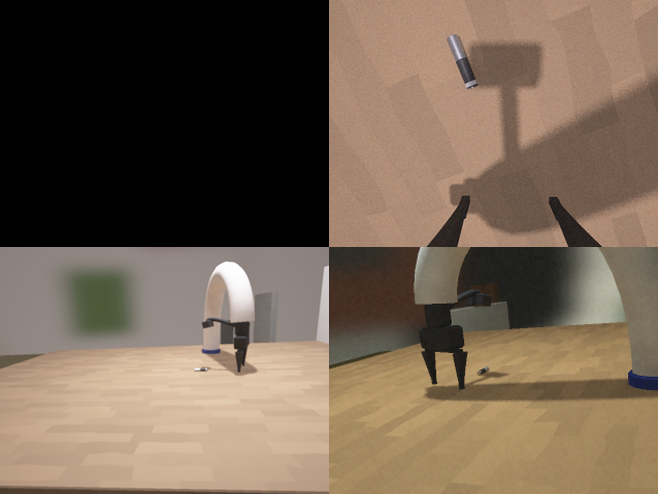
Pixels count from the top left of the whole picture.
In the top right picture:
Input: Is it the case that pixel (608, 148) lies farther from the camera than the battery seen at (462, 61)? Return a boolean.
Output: true
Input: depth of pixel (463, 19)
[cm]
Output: approximately 13.3 cm
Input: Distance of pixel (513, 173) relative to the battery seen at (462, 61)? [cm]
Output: approximately 11.7 cm
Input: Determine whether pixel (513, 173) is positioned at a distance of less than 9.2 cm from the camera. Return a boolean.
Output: false
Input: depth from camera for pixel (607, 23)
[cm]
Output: approximately 13.0 cm
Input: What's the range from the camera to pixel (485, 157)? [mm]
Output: approximately 160 mm
